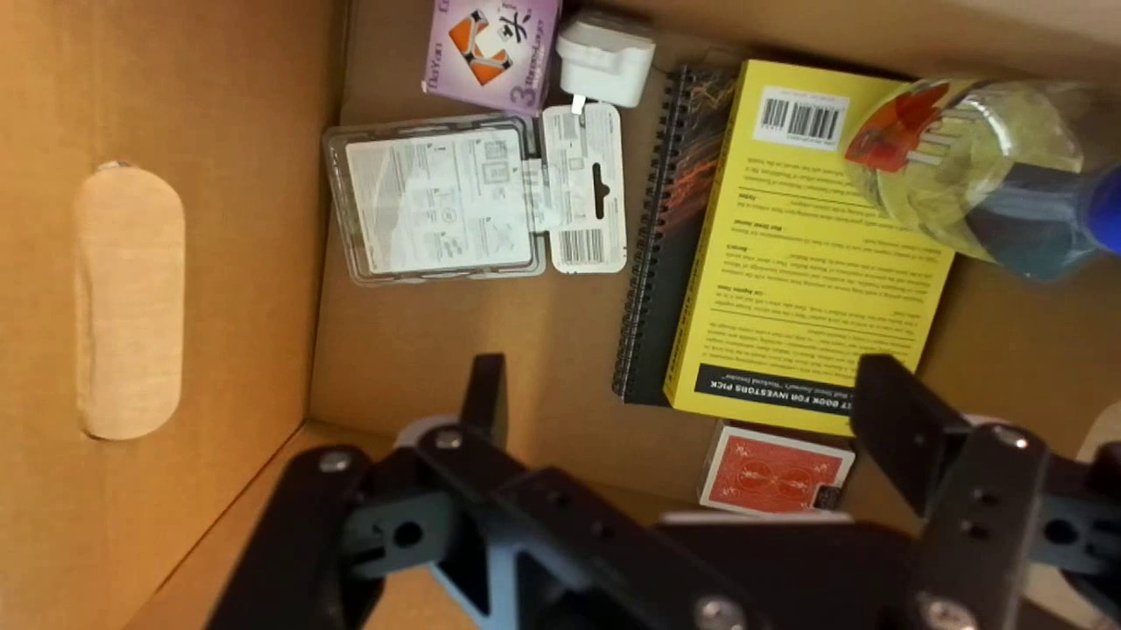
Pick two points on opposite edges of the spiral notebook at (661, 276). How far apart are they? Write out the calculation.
True span ≈ 21.6 cm
Endpoints: (634, 402), (706, 68)
Span in pixels = √((706 − 634)² + (402 − 68)²) = 342 px
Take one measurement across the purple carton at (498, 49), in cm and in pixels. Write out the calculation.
True span ≈ 6.0 cm
Endpoints: (430, 39), (549, 58)
Span in pixels = √((549 − 430)² + (58 − 39)²) = 121 px
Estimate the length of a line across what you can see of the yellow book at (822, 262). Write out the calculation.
True span ≈ 20.6 cm
Endpoints: (782, 425), (868, 77)
Span in pixels = √((868 − 782)² + (425 − 77)²) = 358 px
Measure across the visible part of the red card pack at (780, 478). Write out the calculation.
True span ≈ 9.2 cm
Endpoints: (709, 463), (839, 492)
Span in pixels = √((839 − 709)² + (492 − 463)²) = 133 px
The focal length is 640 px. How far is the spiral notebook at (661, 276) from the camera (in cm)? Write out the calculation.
Distance from the camera = focal length × true span / span in pixels = 640 × 21.6 / 342 = 40.4 cm
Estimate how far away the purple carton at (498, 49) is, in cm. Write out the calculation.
Distance from the camera = focal length × true span / span in pixels = 640 × 6.0 / 121 = 31.7 cm
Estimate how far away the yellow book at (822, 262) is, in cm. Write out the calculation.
Distance from the camera = focal length × true span / span in pixels = 640 × 20.6 / 358 = 36.8 cm
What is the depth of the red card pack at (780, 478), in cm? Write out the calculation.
Distance from the camera = focal length × true span / span in pixels = 640 × 9.2 / 133 = 44.3 cm
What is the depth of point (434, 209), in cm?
38.8
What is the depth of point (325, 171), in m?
0.398
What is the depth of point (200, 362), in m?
0.301
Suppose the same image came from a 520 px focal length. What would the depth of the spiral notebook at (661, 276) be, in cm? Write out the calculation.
Distance from the camera = focal length × true span / span in pixels = 520 × 21.6 / 342 = 32.8 cm
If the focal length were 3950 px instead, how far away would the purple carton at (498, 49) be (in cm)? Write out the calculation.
Distance from the camera = focal length × true span / span in pixels = 3950 × 6.0 / 121 = 195.9 cm
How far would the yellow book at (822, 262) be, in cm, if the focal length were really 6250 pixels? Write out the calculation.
Distance from the camera = focal length × true span / span in pixels = 6250 × 20.6 / 358 = 359.6 cm
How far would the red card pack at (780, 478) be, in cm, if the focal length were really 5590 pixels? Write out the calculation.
Distance from the camera = focal length × true span / span in pixels = 5590 × 9.2 / 133 = 386.7 cm
